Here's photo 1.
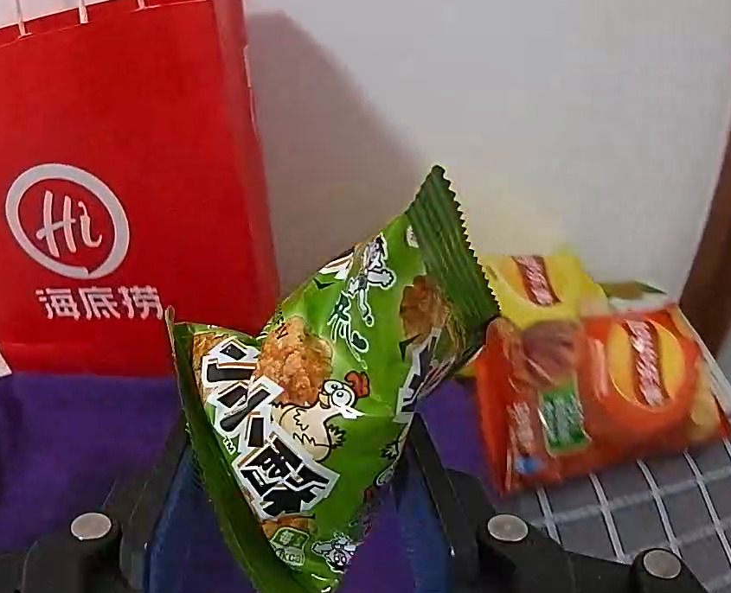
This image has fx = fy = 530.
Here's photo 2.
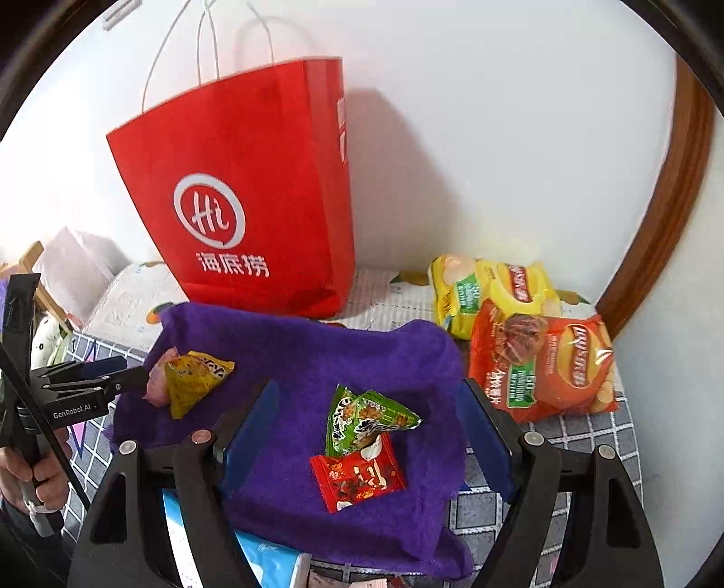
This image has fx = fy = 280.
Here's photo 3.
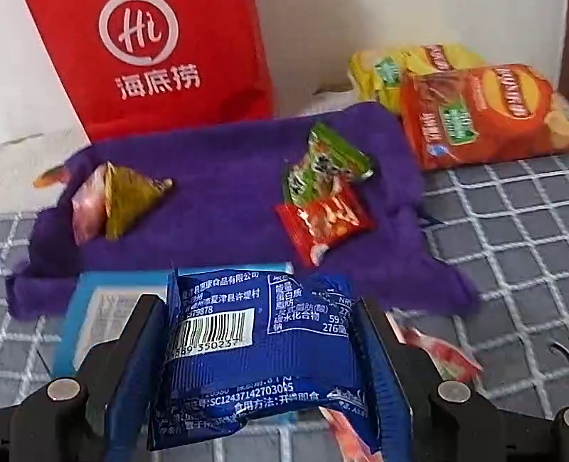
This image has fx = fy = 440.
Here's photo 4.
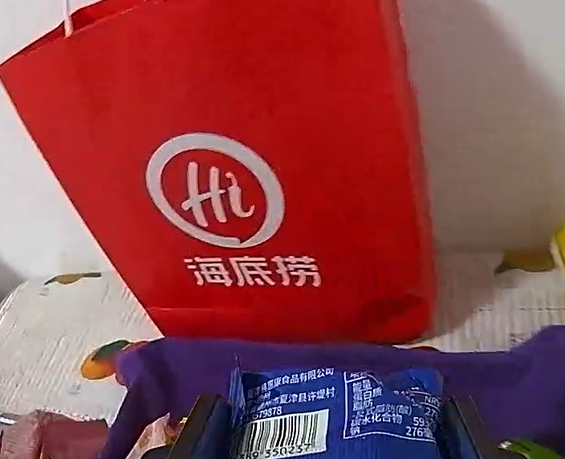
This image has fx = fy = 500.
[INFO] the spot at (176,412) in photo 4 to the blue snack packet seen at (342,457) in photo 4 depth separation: 25.5 centimeters
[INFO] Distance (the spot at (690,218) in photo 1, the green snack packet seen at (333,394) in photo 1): 55.1 centimeters
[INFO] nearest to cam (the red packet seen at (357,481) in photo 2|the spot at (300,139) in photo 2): the spot at (300,139) in photo 2
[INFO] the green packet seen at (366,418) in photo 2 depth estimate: 19.9 centimeters
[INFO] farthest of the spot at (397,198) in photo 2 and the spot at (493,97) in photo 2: the spot at (397,198) in photo 2
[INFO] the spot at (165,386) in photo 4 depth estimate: 35.2 centimeters
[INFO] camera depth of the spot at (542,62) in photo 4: 30.5 centimeters
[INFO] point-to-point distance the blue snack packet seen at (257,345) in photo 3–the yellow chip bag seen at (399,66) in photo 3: 43.5 centimeters
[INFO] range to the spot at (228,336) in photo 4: 37.8 centimeters
